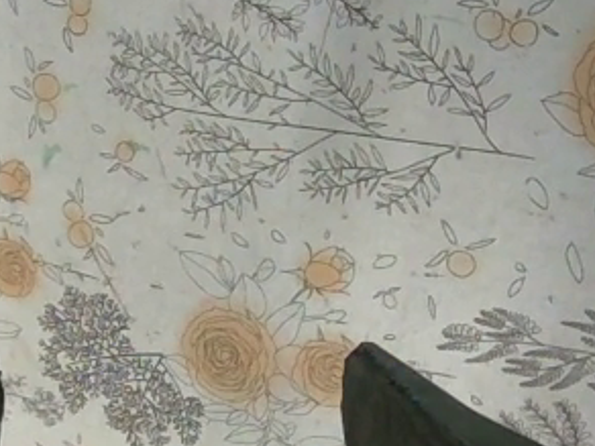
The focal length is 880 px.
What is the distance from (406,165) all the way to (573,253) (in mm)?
59

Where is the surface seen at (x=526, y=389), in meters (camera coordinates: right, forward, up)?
(0.075, 0.306, -0.056)

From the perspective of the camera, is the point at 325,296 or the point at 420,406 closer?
the point at 420,406

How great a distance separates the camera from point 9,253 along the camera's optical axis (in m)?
0.371

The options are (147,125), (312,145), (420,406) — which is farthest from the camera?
(147,125)

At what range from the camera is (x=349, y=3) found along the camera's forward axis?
0.974 feet

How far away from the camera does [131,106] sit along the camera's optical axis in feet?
1.096

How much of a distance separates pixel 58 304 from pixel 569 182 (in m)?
0.208

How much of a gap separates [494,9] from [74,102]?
16.0cm

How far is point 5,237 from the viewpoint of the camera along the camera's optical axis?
14.56 inches

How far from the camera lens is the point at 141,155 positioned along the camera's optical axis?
1.107ft

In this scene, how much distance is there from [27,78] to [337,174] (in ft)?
0.440

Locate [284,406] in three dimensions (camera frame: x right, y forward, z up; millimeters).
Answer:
(-6, 340, -71)

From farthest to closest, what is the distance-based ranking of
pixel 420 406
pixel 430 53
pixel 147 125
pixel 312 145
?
pixel 147 125
pixel 312 145
pixel 430 53
pixel 420 406

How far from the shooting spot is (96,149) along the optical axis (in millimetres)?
344

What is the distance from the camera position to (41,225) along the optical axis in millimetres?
361

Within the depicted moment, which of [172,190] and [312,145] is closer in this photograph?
[312,145]

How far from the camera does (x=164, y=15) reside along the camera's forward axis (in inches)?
12.61

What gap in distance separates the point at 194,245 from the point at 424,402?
0.232m

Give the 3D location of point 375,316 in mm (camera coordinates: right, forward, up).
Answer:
(27, 318, -33)

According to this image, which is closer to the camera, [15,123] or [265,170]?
[265,170]

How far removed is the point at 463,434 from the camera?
0.102 metres

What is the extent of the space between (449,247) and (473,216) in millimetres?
13
